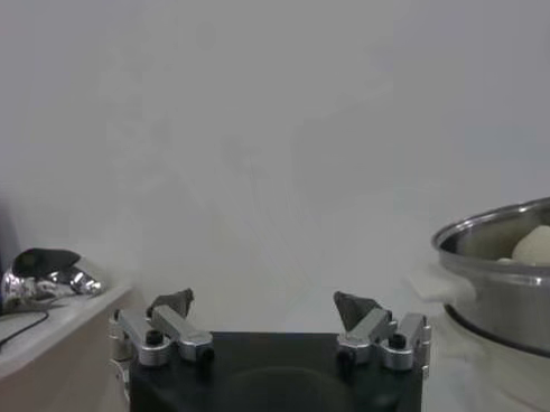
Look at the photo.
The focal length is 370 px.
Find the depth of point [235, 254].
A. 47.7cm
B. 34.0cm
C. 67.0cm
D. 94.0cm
C.
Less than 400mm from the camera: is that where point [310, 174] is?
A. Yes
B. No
B.
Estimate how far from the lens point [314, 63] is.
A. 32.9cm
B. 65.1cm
B.
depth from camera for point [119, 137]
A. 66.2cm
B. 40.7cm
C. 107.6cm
A.
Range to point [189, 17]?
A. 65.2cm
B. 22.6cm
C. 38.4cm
A.
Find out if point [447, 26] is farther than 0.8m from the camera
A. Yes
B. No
B.
